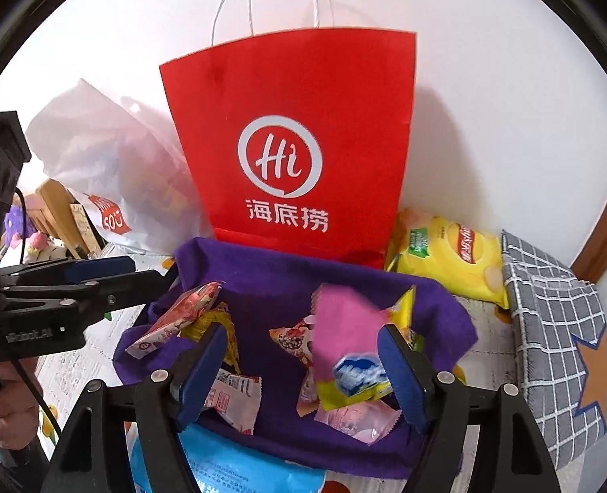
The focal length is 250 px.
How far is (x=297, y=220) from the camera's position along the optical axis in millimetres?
261

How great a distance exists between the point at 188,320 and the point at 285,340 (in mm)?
99

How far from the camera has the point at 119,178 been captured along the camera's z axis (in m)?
0.236

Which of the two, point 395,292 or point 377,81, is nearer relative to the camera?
point 377,81

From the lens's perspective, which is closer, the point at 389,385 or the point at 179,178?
the point at 389,385

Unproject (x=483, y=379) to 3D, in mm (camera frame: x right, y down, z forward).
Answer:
(200, 142, 188)

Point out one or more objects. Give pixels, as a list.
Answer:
- plain white wall [497, 110]

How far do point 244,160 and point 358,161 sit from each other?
11.0 centimetres

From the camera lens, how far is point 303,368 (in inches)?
8.81

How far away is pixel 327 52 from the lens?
0.133 meters

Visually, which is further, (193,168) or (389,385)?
(193,168)

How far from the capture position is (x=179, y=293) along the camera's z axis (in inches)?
11.32

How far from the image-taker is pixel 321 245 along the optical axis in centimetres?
27.1

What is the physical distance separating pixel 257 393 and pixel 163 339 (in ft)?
0.341

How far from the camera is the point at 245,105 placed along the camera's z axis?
184mm

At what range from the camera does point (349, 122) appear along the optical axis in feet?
0.560

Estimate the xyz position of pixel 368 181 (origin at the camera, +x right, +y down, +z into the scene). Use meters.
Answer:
(0.055, -0.056, 0.202)

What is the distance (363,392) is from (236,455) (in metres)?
0.102
